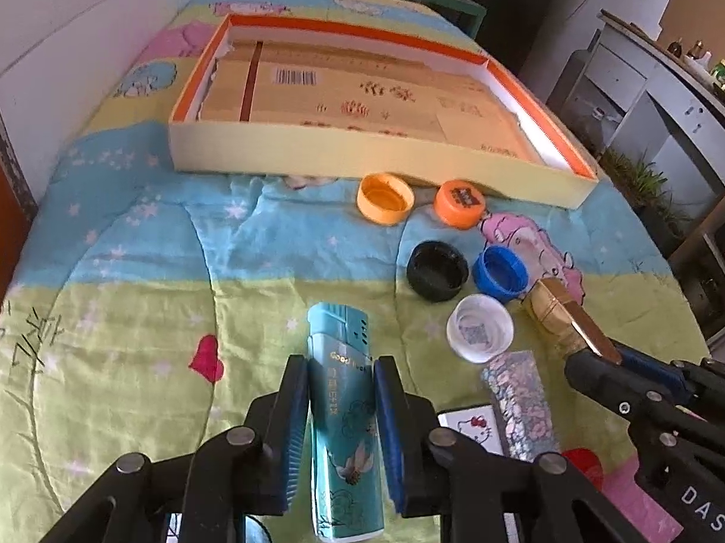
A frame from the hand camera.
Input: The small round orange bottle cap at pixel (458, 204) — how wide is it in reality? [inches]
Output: Measured across, the small round orange bottle cap at pixel (458, 204) comes to 1 inch.
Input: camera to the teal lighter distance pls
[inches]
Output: From the lens, the teal lighter is about 4 inches away.
